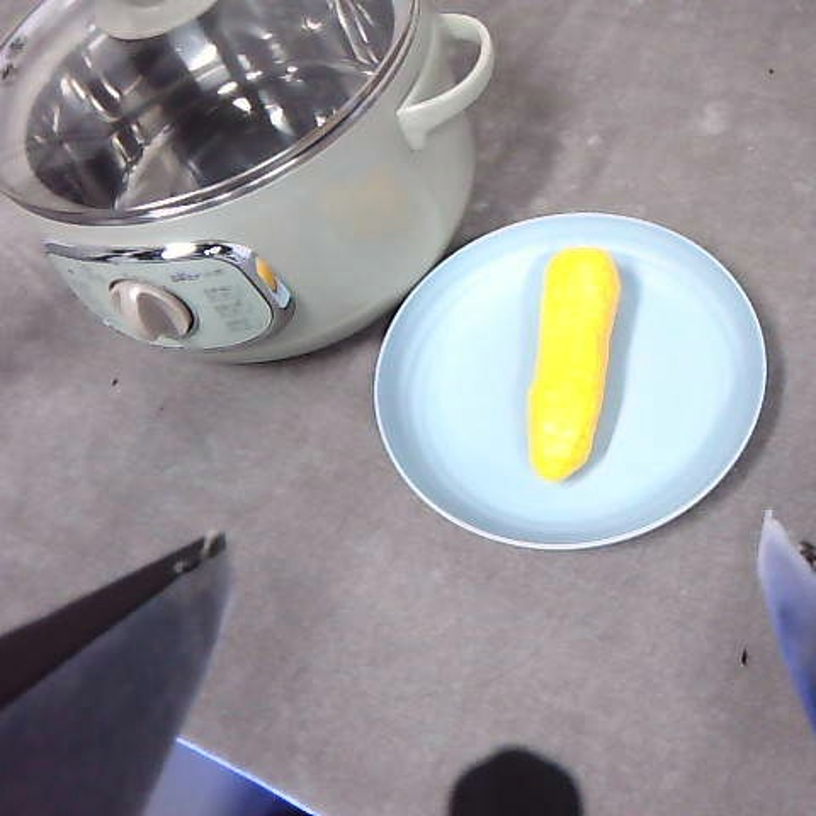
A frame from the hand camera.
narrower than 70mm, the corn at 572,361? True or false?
true
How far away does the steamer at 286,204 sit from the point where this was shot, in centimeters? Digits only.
34.8
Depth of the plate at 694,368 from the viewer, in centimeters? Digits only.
39.7
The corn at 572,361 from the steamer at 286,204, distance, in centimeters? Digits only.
15.1
